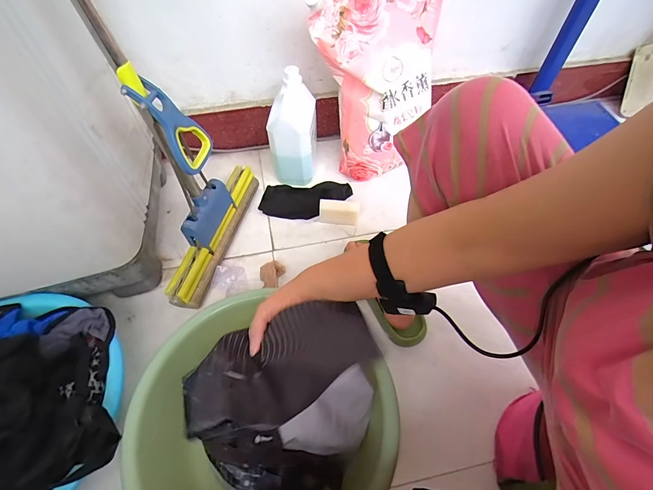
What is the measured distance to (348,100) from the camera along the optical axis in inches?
32.03

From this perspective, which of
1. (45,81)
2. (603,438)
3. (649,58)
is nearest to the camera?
(603,438)

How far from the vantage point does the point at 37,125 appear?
1.351 feet

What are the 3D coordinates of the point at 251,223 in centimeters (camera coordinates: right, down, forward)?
(-18.7, -5.5, 85.4)

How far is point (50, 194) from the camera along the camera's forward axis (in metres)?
0.462

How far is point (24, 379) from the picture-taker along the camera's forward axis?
43.3 centimetres

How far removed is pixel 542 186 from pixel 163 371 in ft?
1.851

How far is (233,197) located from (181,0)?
0.439 metres

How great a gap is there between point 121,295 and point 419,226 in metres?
0.673

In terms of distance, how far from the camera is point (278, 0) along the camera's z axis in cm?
70.3

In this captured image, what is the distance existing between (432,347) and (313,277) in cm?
36.7

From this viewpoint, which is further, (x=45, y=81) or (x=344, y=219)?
(x=344, y=219)

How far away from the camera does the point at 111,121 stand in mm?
602

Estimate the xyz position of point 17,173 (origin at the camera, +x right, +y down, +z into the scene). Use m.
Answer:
(-0.385, -0.089, 0.423)

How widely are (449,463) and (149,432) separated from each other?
1.594 ft

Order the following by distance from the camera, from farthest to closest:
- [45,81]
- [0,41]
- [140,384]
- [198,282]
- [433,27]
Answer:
[433,27]
[198,282]
[140,384]
[45,81]
[0,41]

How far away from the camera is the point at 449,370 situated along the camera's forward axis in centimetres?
67.3

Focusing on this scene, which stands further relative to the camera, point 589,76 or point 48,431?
point 589,76

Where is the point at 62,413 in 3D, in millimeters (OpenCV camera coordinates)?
(-348, 221, 448)

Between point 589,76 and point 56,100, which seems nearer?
point 56,100

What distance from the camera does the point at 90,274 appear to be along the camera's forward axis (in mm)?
608

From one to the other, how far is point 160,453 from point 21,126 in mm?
468

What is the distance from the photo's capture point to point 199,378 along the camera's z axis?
1.248ft
